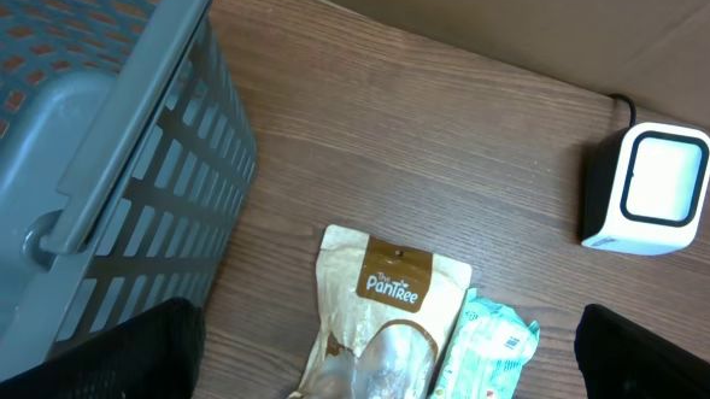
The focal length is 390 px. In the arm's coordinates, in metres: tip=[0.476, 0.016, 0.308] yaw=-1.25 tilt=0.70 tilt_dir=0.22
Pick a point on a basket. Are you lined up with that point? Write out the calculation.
Basket: pixel (129, 147)
Where the gripper would land if lowered vertically: (359, 290)
Offset right in the picture ≈ -0.086 m
Offset up in the picture ≈ 0.053 m
Picture right, in the arm's axes = (cos(yaw), sin(yaw)) = (cos(-1.25), sin(-1.25)) = (0.315, -0.949)
Picture up, in the arm's axes = (-sin(yaw), cos(yaw)) = (0.949, 0.315)
Move = offset right × picture right + offset up × picture up = -0.086 × (0.315, -0.949) + 0.053 × (0.949, 0.315) = (0.023, 0.098) m
Target = tip + move = (0.476, 0.016) + (0.023, 0.098) = (0.499, 0.114) m
Distance to move = √(0.023² + 0.098²) = 0.101 m
Lined up (within 0.02 m)? 0.101 ≥ 0.02, so no
